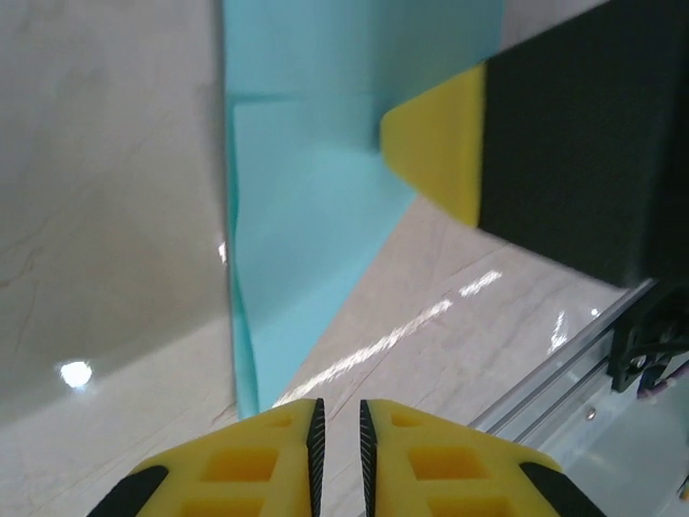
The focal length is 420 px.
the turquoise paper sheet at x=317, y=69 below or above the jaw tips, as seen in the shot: Above
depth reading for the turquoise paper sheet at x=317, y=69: 10.7 centimeters
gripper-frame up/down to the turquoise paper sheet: Up: 6.9 centimeters
